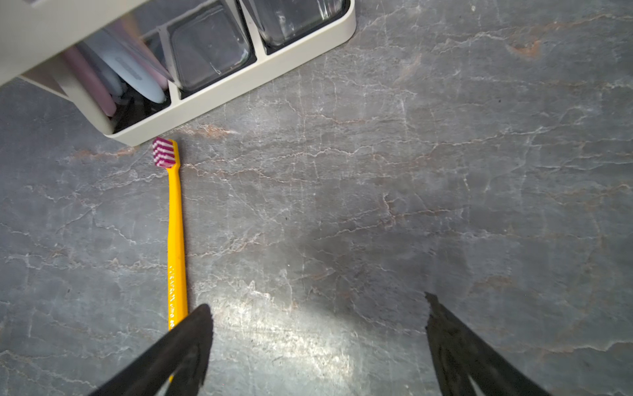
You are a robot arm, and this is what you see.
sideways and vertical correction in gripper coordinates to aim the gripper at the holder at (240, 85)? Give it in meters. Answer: left by 0.065m, then up by 0.080m
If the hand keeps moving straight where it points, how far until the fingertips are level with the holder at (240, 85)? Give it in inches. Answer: 5.3in
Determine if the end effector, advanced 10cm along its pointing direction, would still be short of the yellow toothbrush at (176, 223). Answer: no
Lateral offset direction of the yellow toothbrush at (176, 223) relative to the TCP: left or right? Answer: left
